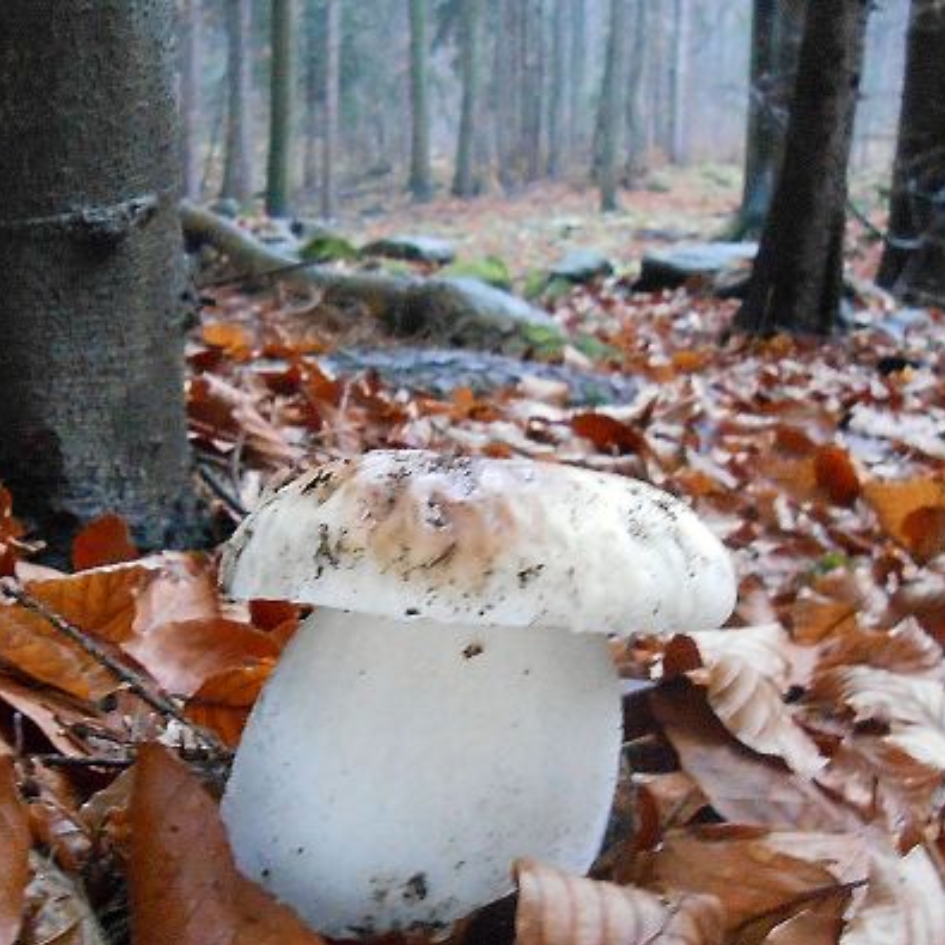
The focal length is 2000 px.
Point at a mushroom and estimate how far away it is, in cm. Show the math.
Position in the image: (448, 673)
Edges: (281, 898), (596, 472)
Apparent size = sqrt((596 - 281)**2 + (898 - 472)**2) = 530 px
True size ~ 11.3 cm
Distance = focal length * true size / apparent size = 2000 * 11.3 / 530 = 42.6 cm
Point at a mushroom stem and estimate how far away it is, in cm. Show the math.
Position in the image: (419, 766)
Edges: (228, 824), (616, 709)
Apparent size = sqrt((616 - 228)**2 + (824 - 709)**2) = 405 px
True size ~ 8.6 cm
Distance = focal length * true size / apparent size = 2000 * 8.6 / 405 = 42.5 cm
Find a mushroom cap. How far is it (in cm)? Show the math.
Position in the image: (482, 546)
Edges: (238, 532), (730, 565)
Apparent size = sqrt((730 - 238)**2 + (565 - 532)**2) = 493 px
True size ~ 9.7 cm
Distance = focal length * true size / apparent size = 2000 * 9.7 / 493 = 39.4 cm
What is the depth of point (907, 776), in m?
0.542
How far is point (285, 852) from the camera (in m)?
0.431
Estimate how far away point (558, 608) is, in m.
0.383
